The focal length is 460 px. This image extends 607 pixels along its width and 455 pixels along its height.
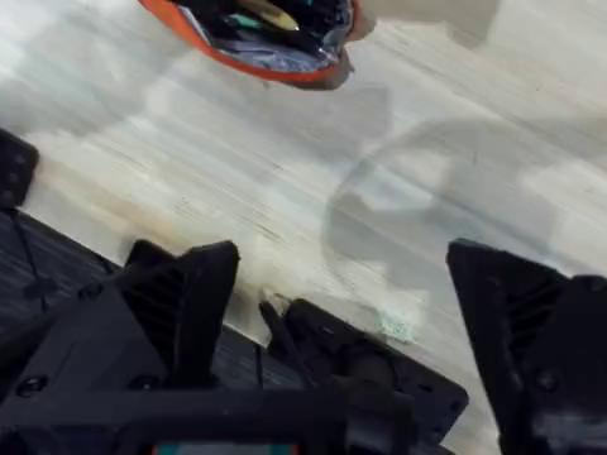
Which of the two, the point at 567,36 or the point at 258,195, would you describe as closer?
the point at 567,36

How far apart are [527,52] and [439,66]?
0.240 feet

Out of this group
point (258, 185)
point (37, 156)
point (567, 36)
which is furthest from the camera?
point (37, 156)

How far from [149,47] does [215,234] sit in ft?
0.611

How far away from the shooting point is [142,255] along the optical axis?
0.484 meters

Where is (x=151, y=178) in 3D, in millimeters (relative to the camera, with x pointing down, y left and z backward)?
(-49, 150, -472)

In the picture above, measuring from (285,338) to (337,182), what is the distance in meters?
0.158

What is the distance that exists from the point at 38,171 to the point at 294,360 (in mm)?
325

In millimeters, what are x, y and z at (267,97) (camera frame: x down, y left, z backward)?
(-120, 33, -429)

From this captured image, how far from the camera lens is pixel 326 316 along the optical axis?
1.513ft

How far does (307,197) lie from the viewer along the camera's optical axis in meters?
0.443

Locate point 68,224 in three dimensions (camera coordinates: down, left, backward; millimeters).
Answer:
(-3, 243, -503)

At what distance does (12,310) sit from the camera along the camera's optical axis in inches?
64.23

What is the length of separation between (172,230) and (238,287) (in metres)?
0.088

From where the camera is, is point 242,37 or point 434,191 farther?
point 434,191

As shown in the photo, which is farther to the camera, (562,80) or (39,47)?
(39,47)

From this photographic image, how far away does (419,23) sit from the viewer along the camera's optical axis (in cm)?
38.6

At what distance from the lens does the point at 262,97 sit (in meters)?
0.430

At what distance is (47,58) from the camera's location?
18.30 inches

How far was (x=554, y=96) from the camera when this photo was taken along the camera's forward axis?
376mm

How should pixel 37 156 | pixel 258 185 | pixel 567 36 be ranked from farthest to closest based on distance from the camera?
pixel 37 156
pixel 258 185
pixel 567 36

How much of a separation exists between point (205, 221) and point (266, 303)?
0.335 ft

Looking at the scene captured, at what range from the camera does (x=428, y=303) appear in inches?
17.39
